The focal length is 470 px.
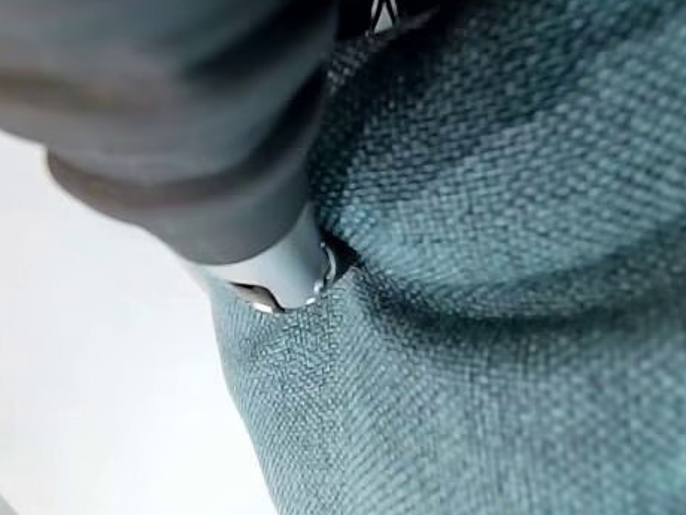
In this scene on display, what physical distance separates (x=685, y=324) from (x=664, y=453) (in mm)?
22

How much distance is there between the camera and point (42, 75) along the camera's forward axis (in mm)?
47

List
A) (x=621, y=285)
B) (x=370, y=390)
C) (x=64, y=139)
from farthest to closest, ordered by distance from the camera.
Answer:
(x=370, y=390) → (x=621, y=285) → (x=64, y=139)

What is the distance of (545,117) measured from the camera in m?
0.079

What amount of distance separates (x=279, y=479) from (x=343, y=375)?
0.146ft

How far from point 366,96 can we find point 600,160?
0.135 feet

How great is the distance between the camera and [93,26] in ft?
0.132

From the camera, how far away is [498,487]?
9.6 centimetres

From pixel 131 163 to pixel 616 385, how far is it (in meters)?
0.084

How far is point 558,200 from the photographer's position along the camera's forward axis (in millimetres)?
82

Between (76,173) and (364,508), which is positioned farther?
(364,508)

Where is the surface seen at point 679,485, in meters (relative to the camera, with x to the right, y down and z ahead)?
(0.056, 0.038, 0.082)

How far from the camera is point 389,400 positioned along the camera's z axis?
103 millimetres

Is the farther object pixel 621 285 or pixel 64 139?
pixel 621 285

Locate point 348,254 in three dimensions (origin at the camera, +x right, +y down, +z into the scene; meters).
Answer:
(0.001, -0.001, 0.099)

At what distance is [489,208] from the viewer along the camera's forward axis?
0.280 ft

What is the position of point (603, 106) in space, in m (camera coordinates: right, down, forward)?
(0.041, -0.024, 0.076)

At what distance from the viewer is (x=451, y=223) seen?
88 mm

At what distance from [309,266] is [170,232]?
0.032 metres

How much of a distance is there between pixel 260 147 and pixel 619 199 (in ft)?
0.192

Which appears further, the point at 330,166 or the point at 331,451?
the point at 331,451

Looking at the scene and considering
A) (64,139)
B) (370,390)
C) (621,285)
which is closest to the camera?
(64,139)

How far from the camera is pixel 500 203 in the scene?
85 mm
